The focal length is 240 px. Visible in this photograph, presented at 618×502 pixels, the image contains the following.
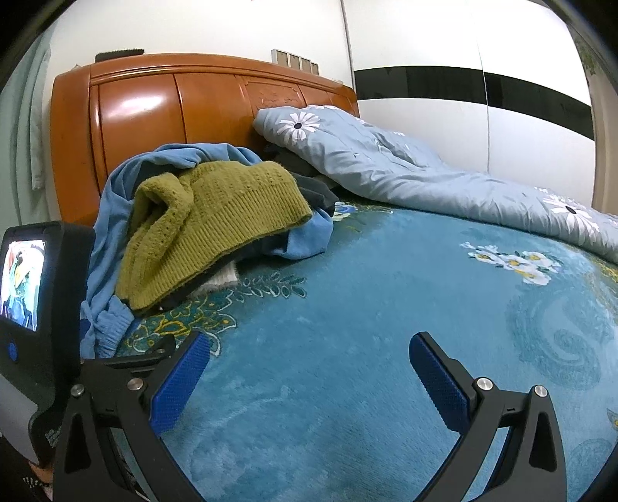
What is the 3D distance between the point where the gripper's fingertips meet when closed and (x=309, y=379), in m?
0.068

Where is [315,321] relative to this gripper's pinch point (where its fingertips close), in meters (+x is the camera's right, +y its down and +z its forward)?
(0.007, 0.021, 0.104)

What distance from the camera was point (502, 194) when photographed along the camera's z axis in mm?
475

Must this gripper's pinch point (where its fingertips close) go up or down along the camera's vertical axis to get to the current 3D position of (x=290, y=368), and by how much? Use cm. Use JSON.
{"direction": "down", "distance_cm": 4.9}

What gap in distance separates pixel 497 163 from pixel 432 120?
57.1 centimetres

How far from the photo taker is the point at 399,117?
1.463m

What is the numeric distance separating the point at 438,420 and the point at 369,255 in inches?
10.60

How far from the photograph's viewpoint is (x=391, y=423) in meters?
0.128

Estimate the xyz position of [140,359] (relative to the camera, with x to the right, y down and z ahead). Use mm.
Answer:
(-103, 58, 110)

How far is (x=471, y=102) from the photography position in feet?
3.537

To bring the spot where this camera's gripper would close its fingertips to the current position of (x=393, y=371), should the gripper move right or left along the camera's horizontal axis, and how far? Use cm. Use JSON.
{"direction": "right", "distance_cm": 6.9}

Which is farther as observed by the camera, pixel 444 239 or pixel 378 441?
pixel 444 239

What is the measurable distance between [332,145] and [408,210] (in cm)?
29.9

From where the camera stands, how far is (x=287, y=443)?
0.122m

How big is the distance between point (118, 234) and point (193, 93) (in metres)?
0.616

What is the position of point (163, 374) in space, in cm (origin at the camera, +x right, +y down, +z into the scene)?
(-5.4, 4.2, 7.0)

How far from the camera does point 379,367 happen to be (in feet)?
0.576

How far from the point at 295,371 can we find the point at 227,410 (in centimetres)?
6.4

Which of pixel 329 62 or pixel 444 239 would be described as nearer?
pixel 444 239

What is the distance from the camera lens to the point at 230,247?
0.271 m

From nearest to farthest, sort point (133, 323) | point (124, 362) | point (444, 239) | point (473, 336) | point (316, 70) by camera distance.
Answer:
point (124, 362)
point (473, 336)
point (133, 323)
point (444, 239)
point (316, 70)

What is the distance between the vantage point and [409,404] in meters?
0.139

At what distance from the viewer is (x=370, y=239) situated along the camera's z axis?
1.375 feet

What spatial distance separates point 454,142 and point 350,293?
5.632ft

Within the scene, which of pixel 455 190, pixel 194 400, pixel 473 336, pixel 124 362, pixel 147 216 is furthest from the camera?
pixel 455 190

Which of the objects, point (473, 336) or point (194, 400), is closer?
point (194, 400)

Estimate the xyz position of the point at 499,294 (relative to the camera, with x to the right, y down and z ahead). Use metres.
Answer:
(0.254, 0.040, 0.235)
